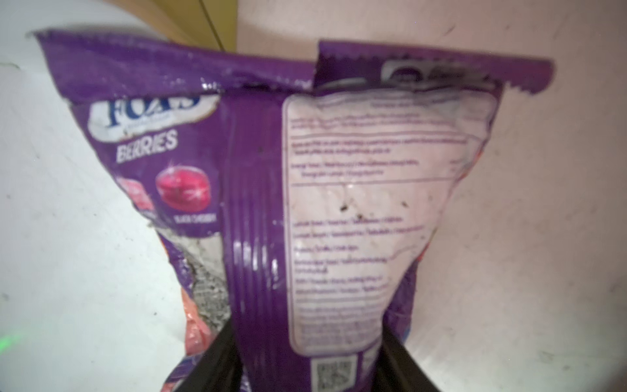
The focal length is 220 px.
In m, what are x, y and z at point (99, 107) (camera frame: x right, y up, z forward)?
(-0.054, 0.022, 0.058)

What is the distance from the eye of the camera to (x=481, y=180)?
0.277ft

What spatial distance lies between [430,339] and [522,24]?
0.118m

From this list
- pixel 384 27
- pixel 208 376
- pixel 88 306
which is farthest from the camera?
pixel 88 306

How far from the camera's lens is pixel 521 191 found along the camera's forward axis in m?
0.083

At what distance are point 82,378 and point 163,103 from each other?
17.6 centimetres

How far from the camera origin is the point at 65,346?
131 millimetres

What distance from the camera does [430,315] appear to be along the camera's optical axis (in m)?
0.096

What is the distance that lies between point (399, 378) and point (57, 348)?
0.635ft

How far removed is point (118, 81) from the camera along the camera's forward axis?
0.057 metres

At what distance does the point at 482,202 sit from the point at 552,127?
0.032m

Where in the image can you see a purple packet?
(258, 189)

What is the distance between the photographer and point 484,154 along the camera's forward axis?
0.083 m

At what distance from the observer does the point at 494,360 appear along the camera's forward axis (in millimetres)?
95

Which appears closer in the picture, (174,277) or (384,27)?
(384,27)

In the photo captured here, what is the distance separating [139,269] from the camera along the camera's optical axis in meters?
0.113

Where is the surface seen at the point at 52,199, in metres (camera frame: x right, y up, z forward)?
(-0.129, -0.002, 0.114)
